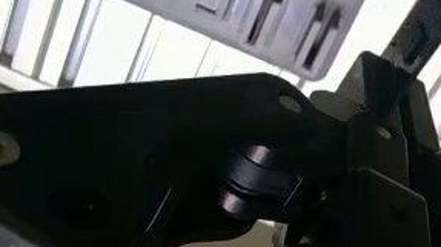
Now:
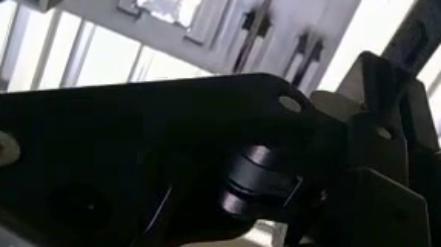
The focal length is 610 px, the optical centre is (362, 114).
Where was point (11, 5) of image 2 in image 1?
out of view
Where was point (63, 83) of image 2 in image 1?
[70, 59]
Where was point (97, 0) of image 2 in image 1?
out of view
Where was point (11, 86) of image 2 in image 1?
[15, 62]
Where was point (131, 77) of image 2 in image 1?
[139, 51]
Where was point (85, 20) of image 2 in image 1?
out of view
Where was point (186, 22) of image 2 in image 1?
out of view
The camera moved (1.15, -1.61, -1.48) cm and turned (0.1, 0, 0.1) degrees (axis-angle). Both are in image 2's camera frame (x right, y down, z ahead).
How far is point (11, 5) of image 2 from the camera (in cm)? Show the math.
Same point in image 1: out of view, so can't triangulate
Estimated depth ≈ 37.8 cm
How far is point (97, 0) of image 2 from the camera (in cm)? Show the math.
Same point in image 1: out of view, so can't triangulate
Estimated depth ≈ 36.7 cm
